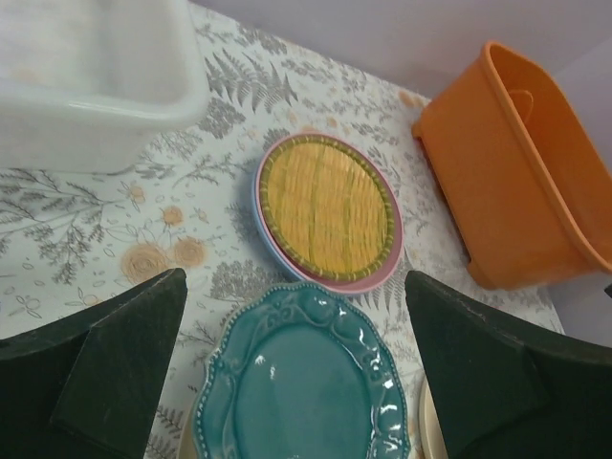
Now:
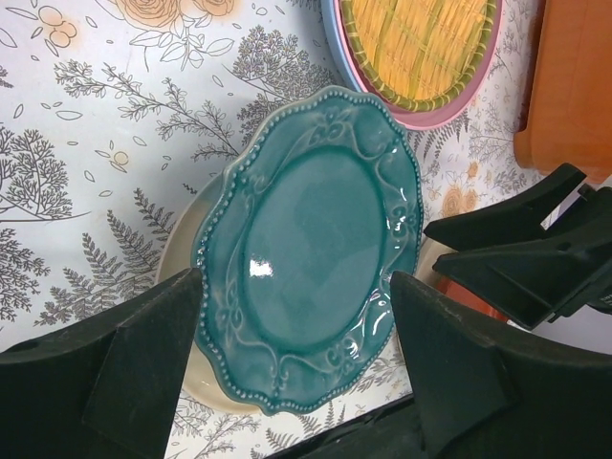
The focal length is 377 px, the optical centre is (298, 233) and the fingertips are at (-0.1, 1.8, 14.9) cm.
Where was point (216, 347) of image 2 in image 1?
out of view
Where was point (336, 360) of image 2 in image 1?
out of view
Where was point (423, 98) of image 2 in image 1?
[359, 269]
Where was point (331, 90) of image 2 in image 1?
[271, 287]
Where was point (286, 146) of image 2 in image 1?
[249, 333]
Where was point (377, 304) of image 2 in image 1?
[381, 445]
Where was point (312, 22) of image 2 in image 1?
[260, 248]
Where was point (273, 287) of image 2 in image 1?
[270, 449]
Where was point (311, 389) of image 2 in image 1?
out of view
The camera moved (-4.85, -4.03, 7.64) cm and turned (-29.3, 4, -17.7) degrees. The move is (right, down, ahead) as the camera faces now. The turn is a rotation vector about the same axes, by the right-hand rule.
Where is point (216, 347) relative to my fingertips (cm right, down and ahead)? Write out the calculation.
Match in image 1: out of view, so can't triangulate
Depth by eye: about 18.3 cm
Right of the camera = (x - centre x) * depth / focal length = (216 - 298) * 18.3 / 377 = -4.0 cm
Down from the camera = (y - centre y) * depth / focal length = (347 - 233) * 18.3 / 377 = 5.5 cm
From the fingertips = (right, down, depth) - fingertips = (-4.0, 5.5, 18.3) - (-0.1, 1.8, 14.9) = (-3.9, 3.7, 3.4) cm
Would closing now pinch that exact spot? no
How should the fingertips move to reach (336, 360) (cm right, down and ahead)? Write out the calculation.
Match in image 1: out of view, so can't triangulate
Depth by eye: about 26.5 cm
Right of the camera = (x - centre x) * depth / focal length = (336 - 298) * 26.5 / 377 = 2.7 cm
Down from the camera = (y - centre y) * depth / focal length = (360 - 233) * 26.5 / 377 = 8.9 cm
From the fingertips = (right, down, depth) - fingertips = (2.7, 8.9, 26.5) - (-0.1, 1.8, 14.9) = (2.8, 7.1, 11.6) cm
Would closing now pinch that exact spot? no
